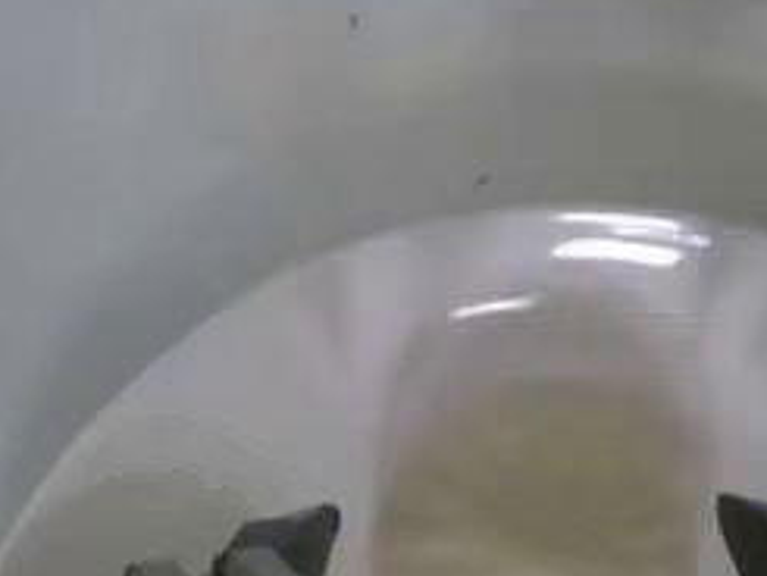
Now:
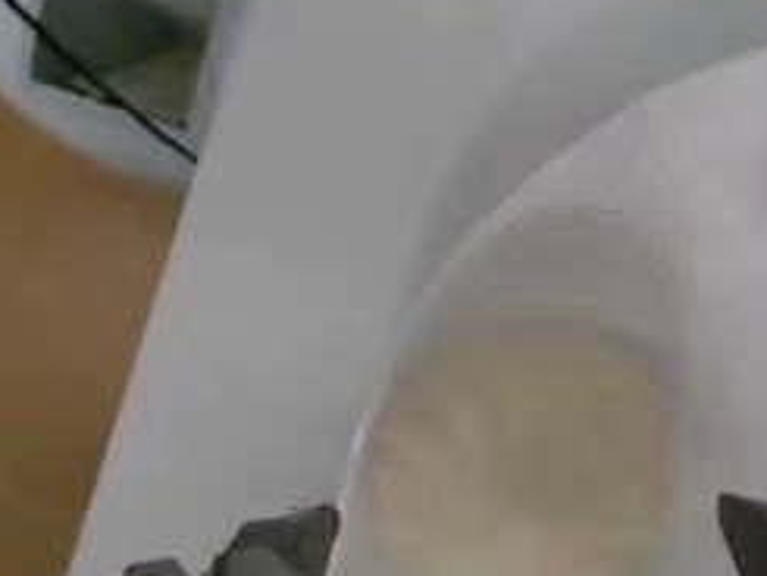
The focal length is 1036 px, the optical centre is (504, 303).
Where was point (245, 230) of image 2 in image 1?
out of view
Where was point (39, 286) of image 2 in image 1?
out of view
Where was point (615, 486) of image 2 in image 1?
out of view
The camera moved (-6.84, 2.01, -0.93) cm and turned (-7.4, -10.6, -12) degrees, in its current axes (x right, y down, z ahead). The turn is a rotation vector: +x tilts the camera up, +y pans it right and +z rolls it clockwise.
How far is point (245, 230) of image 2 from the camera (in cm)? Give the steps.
Match in image 1: out of view, so can't triangulate
Depth by eye ~ 31.9 cm
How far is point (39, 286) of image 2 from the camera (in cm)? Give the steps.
Match in image 1: out of view, so can't triangulate
Depth by eye ~ 118.5 cm
